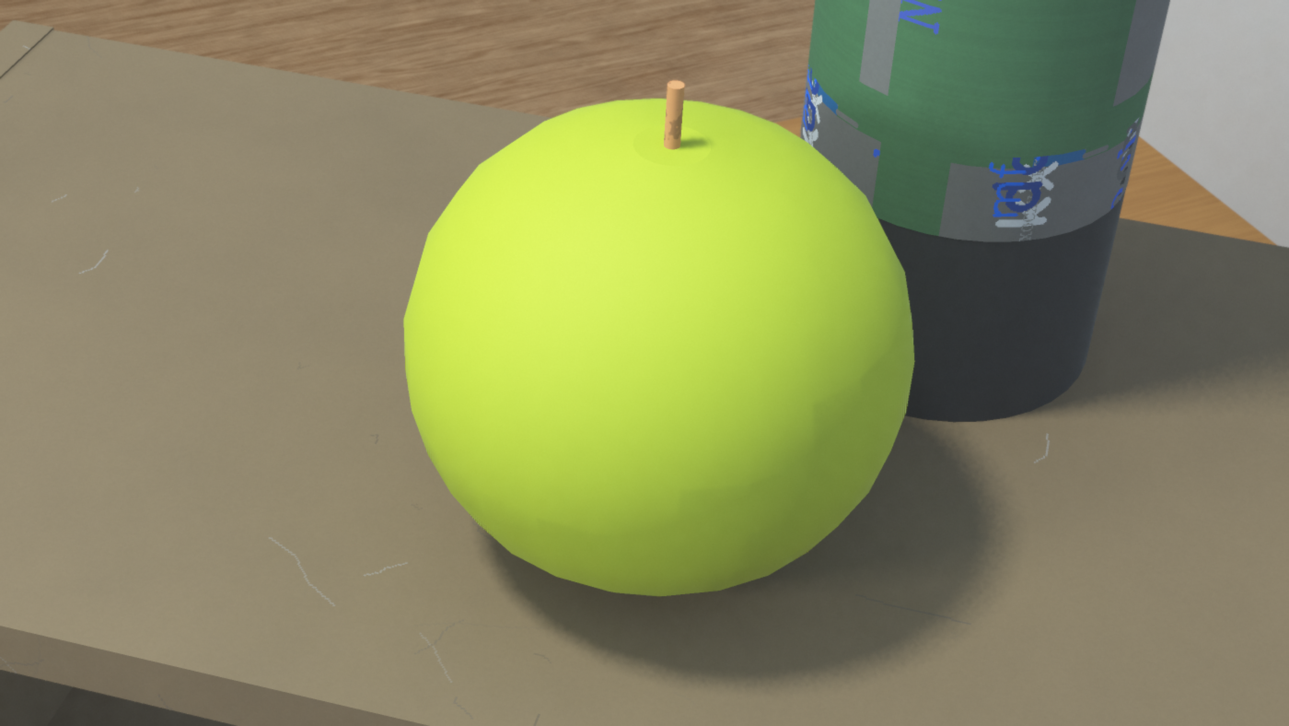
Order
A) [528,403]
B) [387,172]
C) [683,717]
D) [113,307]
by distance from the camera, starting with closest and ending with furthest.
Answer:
[528,403] → [683,717] → [113,307] → [387,172]

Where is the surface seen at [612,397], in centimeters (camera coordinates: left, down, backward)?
(0.4, 0.5, -27.7)

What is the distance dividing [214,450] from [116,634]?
0.151ft

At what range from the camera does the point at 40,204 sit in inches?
15.99

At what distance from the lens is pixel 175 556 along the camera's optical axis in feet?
1.07

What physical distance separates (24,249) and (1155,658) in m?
0.23

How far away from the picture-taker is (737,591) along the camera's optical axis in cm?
32.6

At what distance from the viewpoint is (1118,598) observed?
1.079 ft

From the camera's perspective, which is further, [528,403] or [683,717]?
[683,717]

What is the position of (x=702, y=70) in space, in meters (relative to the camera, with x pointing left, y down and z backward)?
(-0.079, -0.402, -2.722)

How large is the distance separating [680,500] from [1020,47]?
0.10 metres

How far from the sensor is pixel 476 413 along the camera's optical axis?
0.29 meters

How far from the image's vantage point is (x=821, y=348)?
0.930 feet

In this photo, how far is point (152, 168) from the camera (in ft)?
1.38

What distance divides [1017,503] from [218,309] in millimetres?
155

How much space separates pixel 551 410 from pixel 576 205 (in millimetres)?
30

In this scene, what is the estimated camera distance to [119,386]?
36.0cm

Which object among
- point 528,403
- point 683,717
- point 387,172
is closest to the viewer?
point 528,403

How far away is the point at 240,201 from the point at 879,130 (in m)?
0.14

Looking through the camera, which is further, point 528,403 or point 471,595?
point 471,595

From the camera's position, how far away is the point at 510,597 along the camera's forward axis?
322mm

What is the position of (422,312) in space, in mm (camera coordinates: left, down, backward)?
(33, -8, -298)

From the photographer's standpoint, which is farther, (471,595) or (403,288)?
(403,288)
